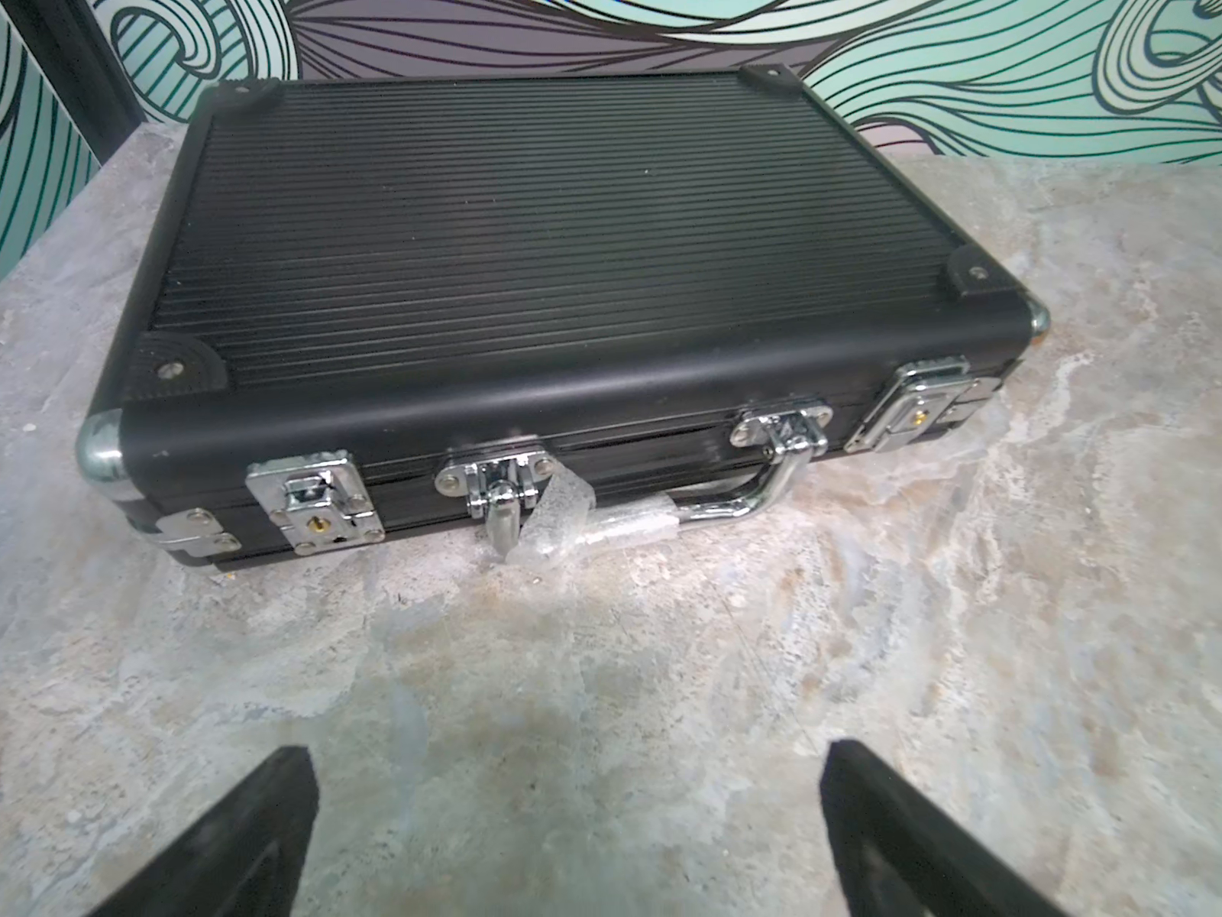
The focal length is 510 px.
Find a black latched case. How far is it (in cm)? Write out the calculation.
Location: (451, 275)
Edge pixels: (112, 344), (932, 206)
Size in pixels = sqrt((932 - 112)**2 + (344 - 206)**2) = 832 px
Actual size ~ 28.5 cm
Distance = focal length * actual size / size in pixels = 510 * 28.5 / 832 = 17.5 cm
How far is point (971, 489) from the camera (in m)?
0.21
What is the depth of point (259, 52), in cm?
33.6
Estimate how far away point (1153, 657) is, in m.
0.17
